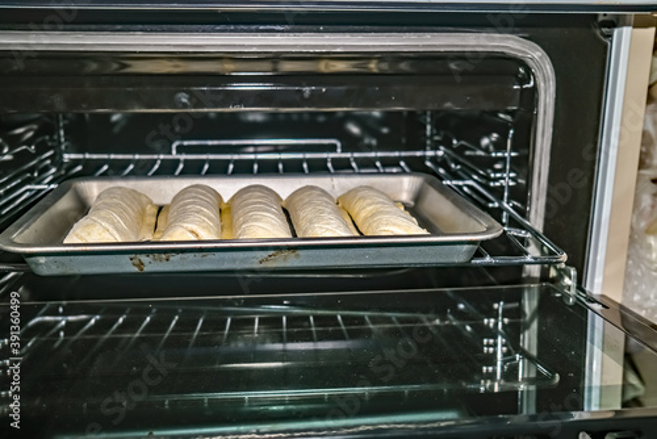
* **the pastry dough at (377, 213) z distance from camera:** 0.986 m
